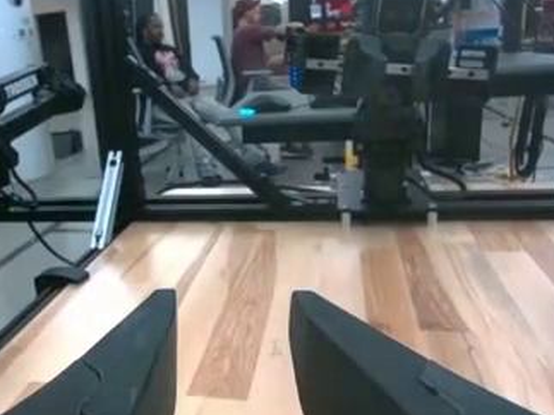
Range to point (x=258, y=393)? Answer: 41 centimetres
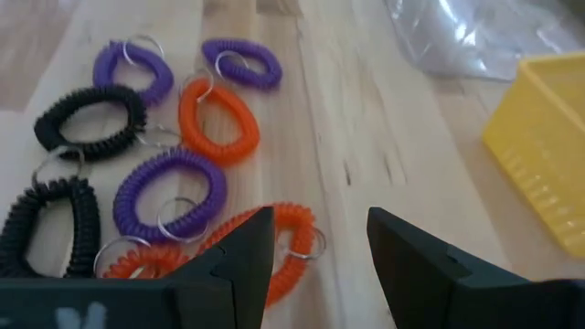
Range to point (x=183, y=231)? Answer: 14 centimetres
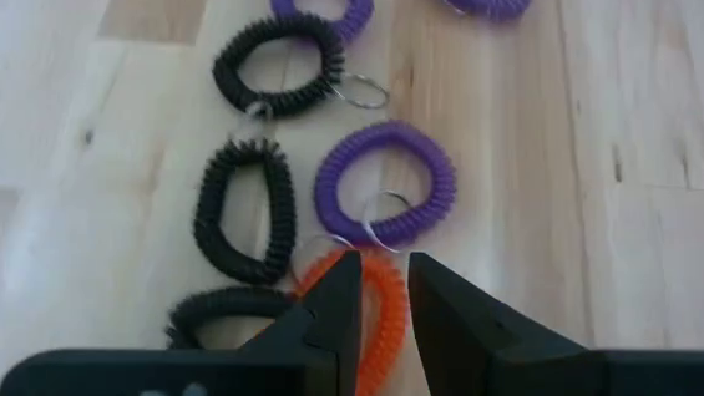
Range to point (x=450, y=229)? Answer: 15 centimetres
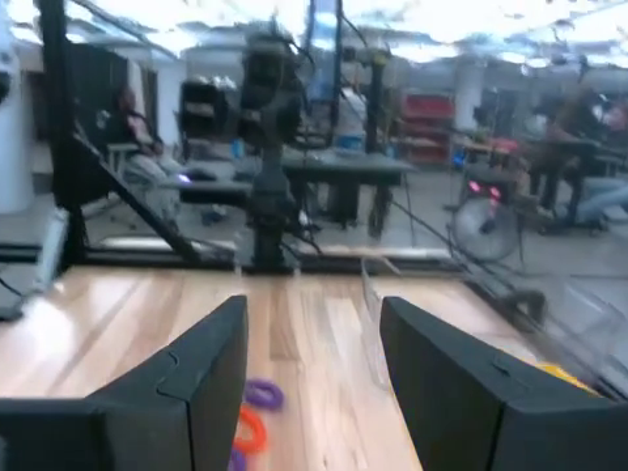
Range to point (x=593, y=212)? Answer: 404 centimetres
